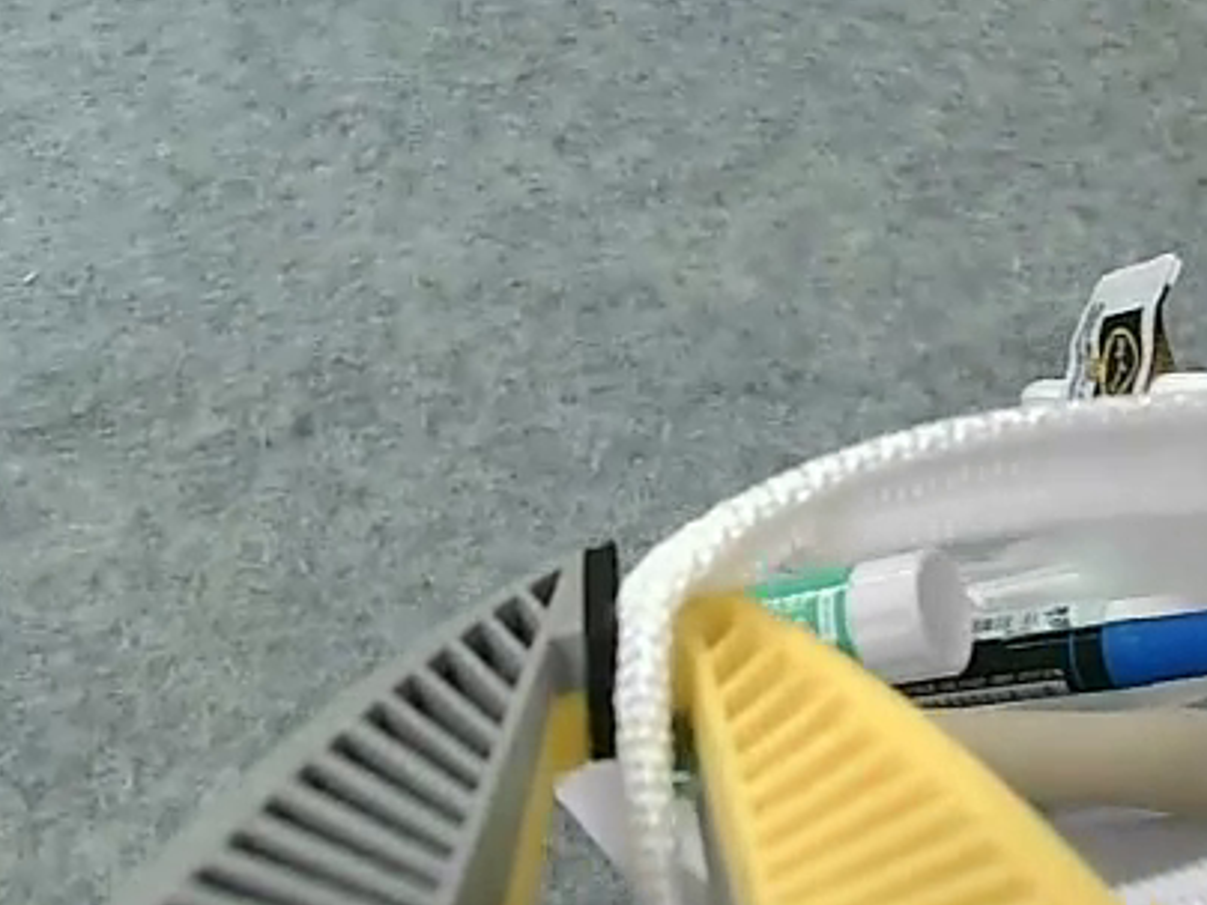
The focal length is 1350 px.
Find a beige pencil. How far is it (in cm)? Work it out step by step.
Position in the image: (1169, 766)
Edge pixels: (1133, 709), (1133, 807)
Apparent span = 807 - 709 = 98 px
Actual span ≈ 1.0 cm
Distance from the camera = focal length * actual span / apparent span = 1350 * 1.0 / 98 = 13.8 cm
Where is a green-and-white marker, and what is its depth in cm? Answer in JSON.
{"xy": [855, 607], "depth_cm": 14.4}
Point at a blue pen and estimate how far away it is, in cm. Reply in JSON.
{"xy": [1136, 643], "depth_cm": 15.4}
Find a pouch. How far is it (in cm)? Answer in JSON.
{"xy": [1106, 452], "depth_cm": 14.2}
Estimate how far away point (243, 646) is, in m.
0.321
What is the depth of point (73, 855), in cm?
29.5
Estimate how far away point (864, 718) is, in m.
0.111
